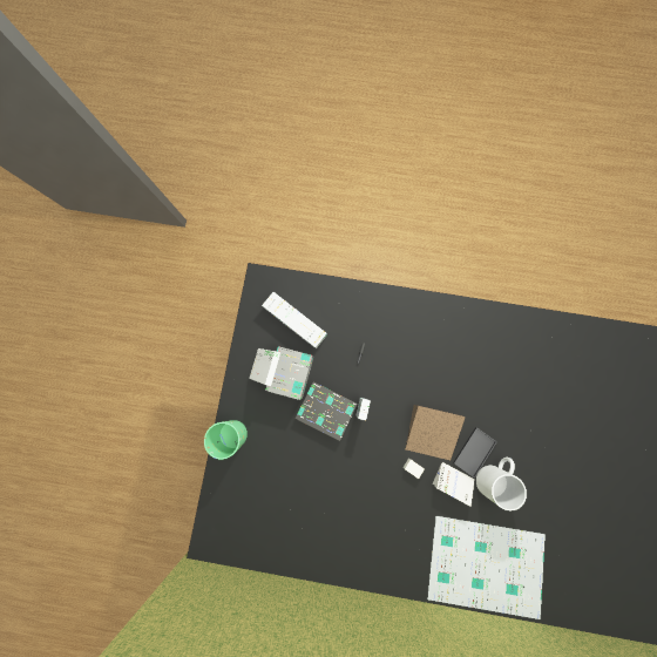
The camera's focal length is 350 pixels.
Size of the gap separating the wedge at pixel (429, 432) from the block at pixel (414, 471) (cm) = 2.0 cm
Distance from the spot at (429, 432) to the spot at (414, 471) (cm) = 11.3 cm
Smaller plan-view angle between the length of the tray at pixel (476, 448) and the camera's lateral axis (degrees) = 54 deg
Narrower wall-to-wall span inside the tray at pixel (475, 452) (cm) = 6.2 cm
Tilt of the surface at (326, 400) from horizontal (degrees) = 0 deg
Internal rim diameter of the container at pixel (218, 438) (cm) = 8.5 cm
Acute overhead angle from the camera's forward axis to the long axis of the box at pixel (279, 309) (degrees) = 49 deg
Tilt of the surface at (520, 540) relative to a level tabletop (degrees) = 0 deg
